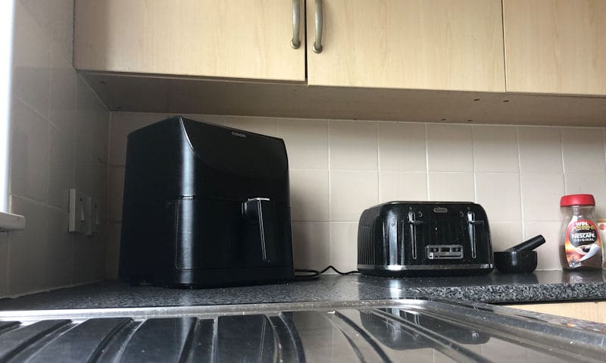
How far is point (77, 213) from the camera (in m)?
0.983
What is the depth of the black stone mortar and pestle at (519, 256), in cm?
116.5
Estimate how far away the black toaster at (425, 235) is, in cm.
106.8
